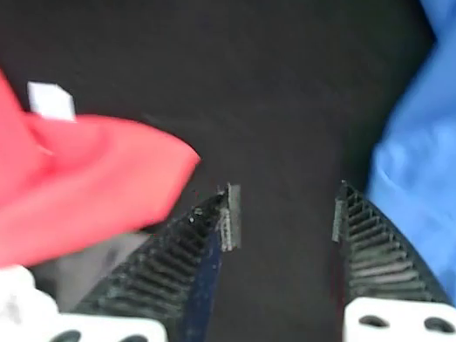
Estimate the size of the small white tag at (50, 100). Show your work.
Physical size ≈ 2.1 cm
Endpoints: (29, 98), (73, 103)
Size in pixels = √((73 - 29)² + (103 - 98)²) = 44 px
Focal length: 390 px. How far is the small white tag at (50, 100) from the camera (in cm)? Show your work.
Depth = focal length · physical size / size in pixels = 390 · 2.1 / 44 = 18.6 cm
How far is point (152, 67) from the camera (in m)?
0.200
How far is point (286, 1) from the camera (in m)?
0.191
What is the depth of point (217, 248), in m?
0.115
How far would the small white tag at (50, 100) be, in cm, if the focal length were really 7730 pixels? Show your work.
Depth = focal length · physical size / size in pixels = 7730 · 2.1 / 44 = 368.9 cm
